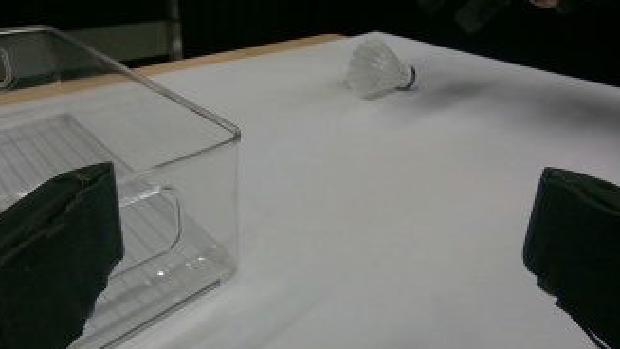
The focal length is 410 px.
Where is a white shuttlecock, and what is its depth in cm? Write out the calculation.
Position in the image: (378, 74)
Endpoints: (349, 66), (412, 66)
Apparent size = 412 − 349 = 63 px
Real size ≈ 7.1 cm
Distance from the camera = focal length × real size / apparent size = 410 × 7.1 / 63 = 46.2 cm
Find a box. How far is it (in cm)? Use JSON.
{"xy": [12, 107], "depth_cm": 34.8}
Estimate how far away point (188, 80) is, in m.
0.459
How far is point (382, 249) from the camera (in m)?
0.233
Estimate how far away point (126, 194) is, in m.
0.147
